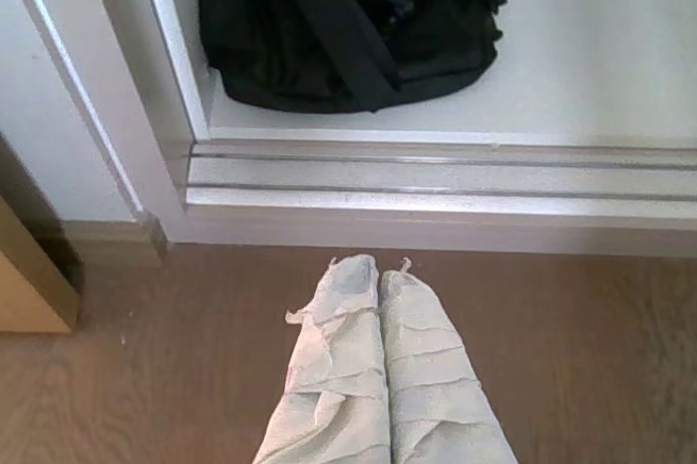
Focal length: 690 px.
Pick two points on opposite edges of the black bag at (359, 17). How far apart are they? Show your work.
Actual span ~ 33.8 cm
Endpoints: (200, 17), (493, 17)
Span in the image = 493 - 200 = 293 px
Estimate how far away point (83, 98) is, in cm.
59.7
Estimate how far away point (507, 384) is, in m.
0.746
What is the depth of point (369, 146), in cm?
79.7
